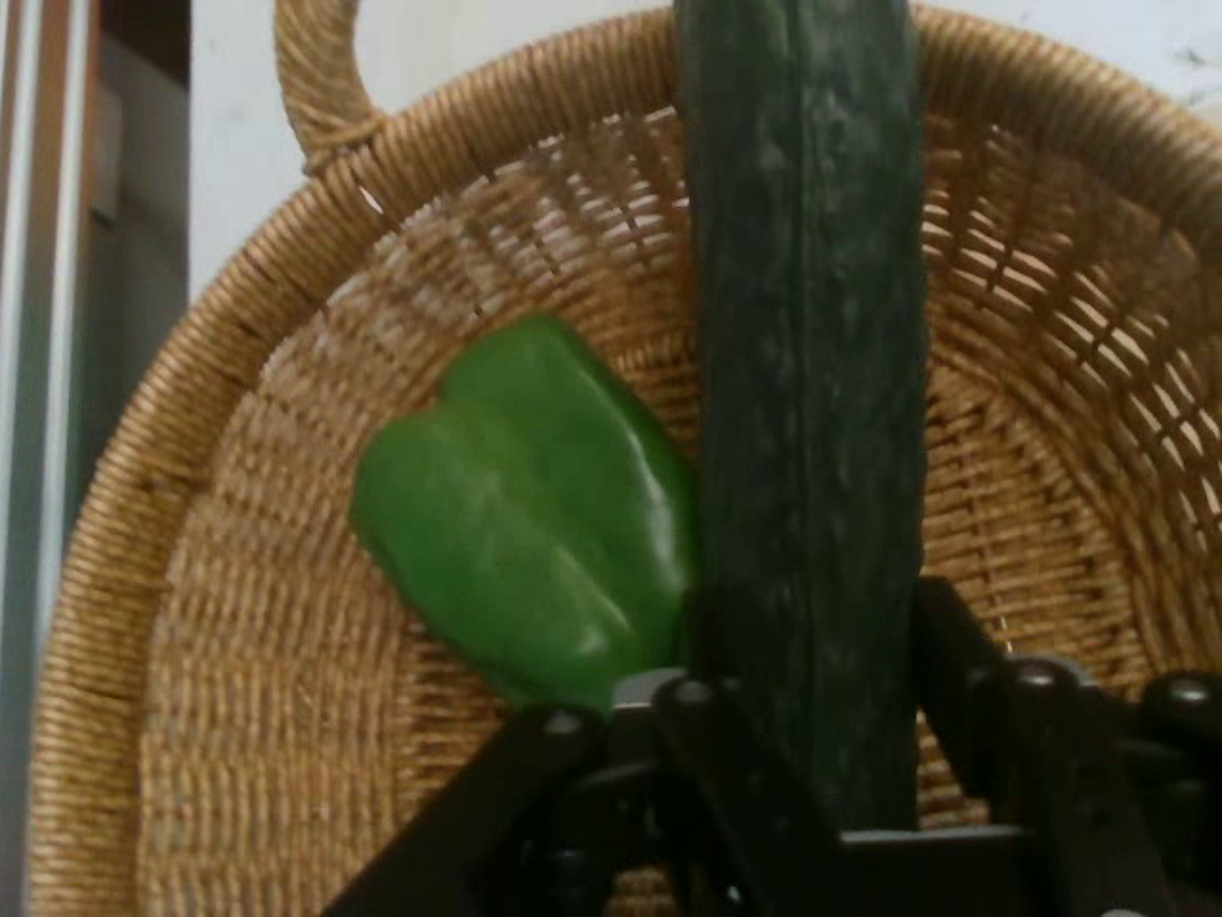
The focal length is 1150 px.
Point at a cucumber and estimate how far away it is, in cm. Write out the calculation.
Position in the image: (812, 383)
Edges: (705, 419), (924, 407)
Apparent span = sqrt((924 - 705)**2 + (419 - 407)**2) = 219 px
Real span ~ 3.3 cm
Depth = focal length * real span / apparent span = 1150 * 3.3 / 219 = 17.3 cm
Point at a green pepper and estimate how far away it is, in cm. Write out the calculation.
Position in the image: (526, 518)
Edges: (434, 633), (659, 424)
Apparent span = sqrt((659 - 434)**2 + (633 - 424)**2) = 307 px
Real span ~ 5.9 cm
Depth = focal length * real span / apparent span = 1150 * 5.9 / 307 = 22.1 cm
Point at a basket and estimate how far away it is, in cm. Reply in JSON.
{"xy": [231, 575], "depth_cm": 27.2}
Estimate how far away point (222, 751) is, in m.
0.27
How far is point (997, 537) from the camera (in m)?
0.25
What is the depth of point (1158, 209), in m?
0.20
